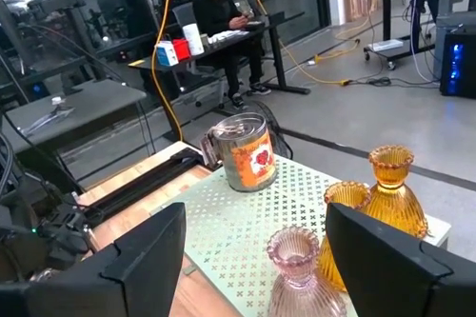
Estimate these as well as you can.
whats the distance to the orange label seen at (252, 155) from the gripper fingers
approx. 30.7 centimetres
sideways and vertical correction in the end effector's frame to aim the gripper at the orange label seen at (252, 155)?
1.6 centimetres to the right; 8.4 centimetres down
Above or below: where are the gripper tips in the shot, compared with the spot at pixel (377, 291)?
above
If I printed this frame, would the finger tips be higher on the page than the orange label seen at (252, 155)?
no
